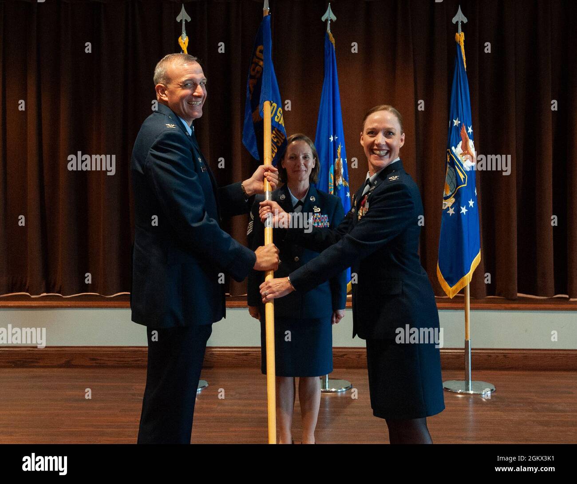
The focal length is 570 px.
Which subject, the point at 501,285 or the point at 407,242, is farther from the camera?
the point at 501,285

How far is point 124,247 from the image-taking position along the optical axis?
5215 millimetres

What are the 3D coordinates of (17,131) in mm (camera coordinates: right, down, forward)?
(-2487, -1015, 5215)

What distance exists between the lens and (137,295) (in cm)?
214

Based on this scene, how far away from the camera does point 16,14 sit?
201 inches

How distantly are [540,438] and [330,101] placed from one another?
2769 mm

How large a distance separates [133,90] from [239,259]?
353 cm

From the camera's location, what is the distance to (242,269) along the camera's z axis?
219cm

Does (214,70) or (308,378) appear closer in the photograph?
(308,378)

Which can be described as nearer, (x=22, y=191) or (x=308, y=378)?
(x=308, y=378)

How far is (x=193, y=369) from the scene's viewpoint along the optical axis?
2.13m

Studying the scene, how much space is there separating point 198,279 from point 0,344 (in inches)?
134

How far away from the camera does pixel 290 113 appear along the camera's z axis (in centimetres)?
514

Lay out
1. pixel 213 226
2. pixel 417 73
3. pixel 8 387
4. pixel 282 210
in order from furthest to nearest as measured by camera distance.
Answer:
pixel 417 73 → pixel 8 387 → pixel 282 210 → pixel 213 226

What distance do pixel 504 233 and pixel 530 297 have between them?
1.99ft

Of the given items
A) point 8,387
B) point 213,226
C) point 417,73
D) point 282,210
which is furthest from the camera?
point 417,73

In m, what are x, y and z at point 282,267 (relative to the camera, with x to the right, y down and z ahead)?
(-0.03, 0.13, 2.91)

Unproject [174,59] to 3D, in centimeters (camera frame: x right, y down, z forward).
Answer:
(-45, -72, 223)

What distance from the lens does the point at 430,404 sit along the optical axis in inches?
80.1

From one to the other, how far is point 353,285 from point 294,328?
2.19 feet

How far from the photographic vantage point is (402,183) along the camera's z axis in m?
2.09

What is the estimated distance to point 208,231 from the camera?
6.76 ft
